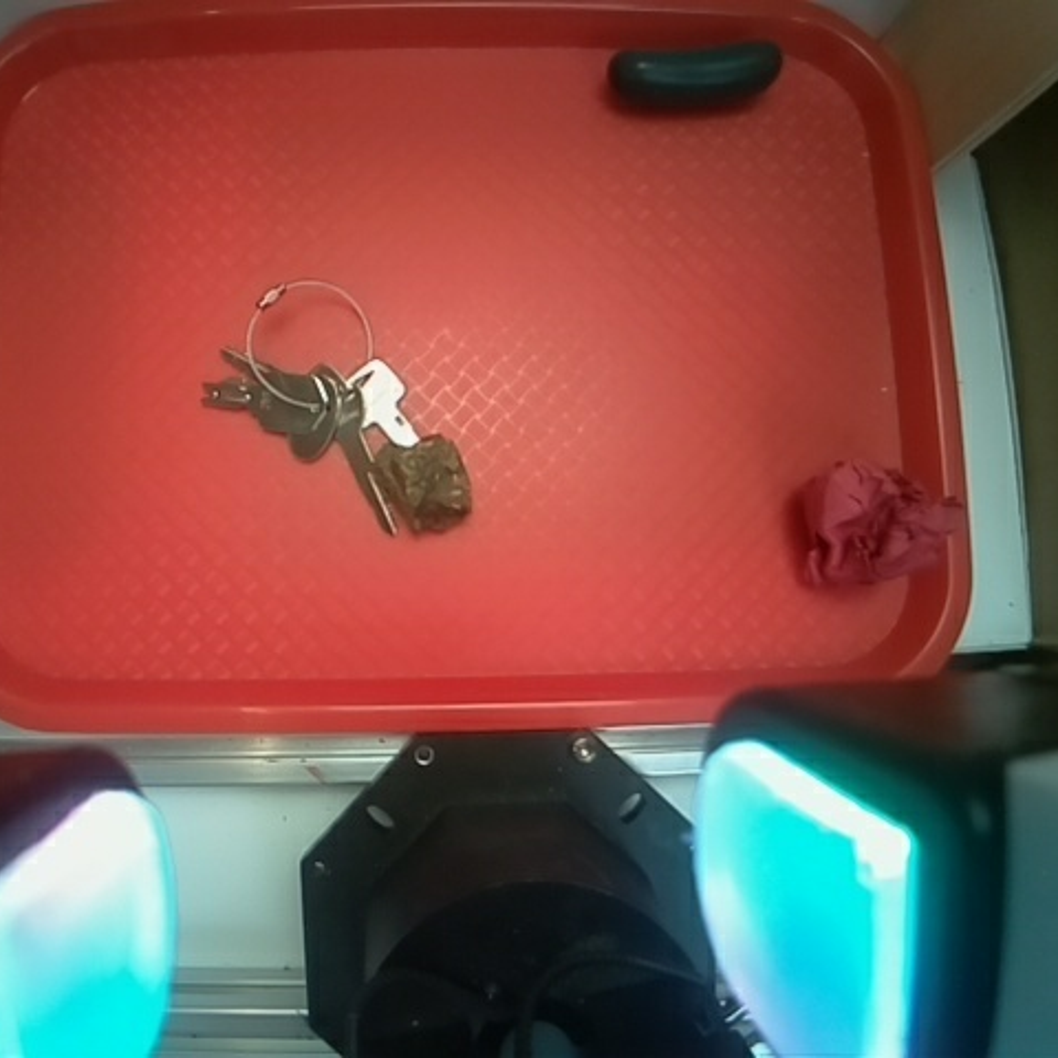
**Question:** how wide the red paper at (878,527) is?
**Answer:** 5.2 centimeters

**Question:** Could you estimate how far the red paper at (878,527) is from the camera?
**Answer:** 25.4 centimeters

